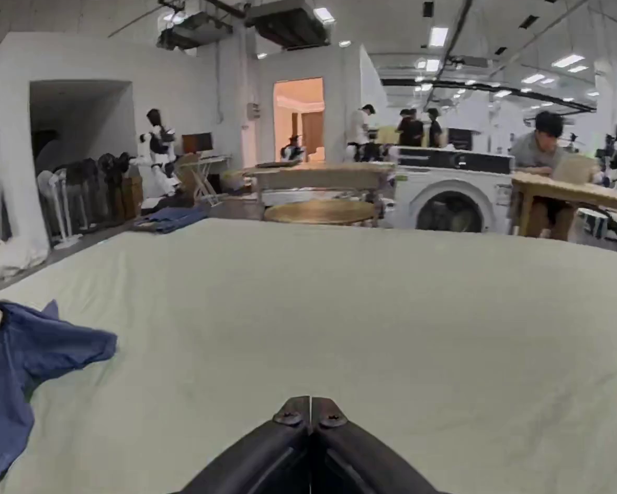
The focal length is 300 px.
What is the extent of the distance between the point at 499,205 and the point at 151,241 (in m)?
1.519

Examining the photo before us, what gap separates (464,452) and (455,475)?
0.030 metres

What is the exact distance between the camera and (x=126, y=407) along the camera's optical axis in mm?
286

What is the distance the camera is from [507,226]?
1.288m

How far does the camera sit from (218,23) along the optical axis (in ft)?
14.957

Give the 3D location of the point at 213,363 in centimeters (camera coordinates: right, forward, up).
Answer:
(-13.3, 37.8, -15.9)

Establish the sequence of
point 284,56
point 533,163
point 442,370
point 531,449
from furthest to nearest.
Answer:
1. point 284,56
2. point 533,163
3. point 442,370
4. point 531,449

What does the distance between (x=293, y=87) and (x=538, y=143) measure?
5737mm

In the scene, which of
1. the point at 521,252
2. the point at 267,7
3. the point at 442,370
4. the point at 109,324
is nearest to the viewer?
the point at 442,370

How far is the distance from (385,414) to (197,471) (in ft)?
0.687

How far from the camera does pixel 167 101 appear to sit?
4.736m

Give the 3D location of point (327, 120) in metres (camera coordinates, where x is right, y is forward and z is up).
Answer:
(0.410, 6.028, 2.716)

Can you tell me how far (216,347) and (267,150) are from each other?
6.610 m

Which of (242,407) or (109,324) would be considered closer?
(242,407)

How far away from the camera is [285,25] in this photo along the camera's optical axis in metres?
4.486

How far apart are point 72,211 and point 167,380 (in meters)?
4.913

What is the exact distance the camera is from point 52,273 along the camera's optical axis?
0.690 metres

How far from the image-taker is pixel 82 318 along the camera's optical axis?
47.0 centimetres

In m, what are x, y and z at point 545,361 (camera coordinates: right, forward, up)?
(0.350, 0.324, -0.160)

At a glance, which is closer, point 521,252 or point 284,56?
point 521,252

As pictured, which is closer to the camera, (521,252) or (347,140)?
(521,252)

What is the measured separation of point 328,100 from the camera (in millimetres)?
5878

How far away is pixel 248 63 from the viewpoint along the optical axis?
563.2cm
